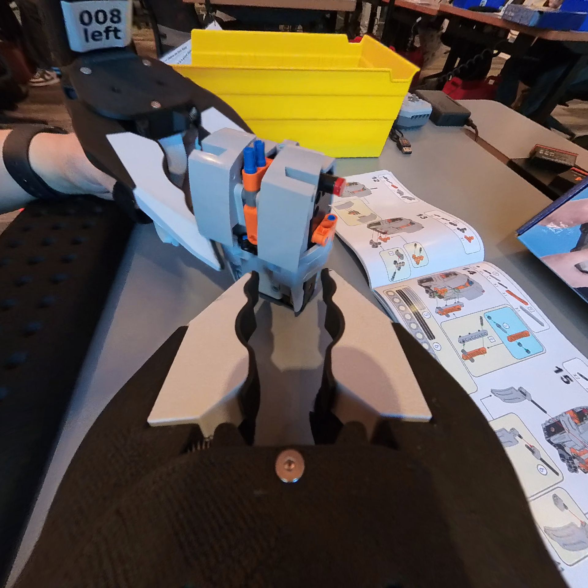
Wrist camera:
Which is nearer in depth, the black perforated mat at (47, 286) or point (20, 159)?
black perforated mat at (47, 286)
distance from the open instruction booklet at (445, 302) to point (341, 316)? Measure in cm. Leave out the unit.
14.9
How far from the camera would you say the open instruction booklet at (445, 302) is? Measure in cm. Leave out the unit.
20.2
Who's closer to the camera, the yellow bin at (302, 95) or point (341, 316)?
point (341, 316)
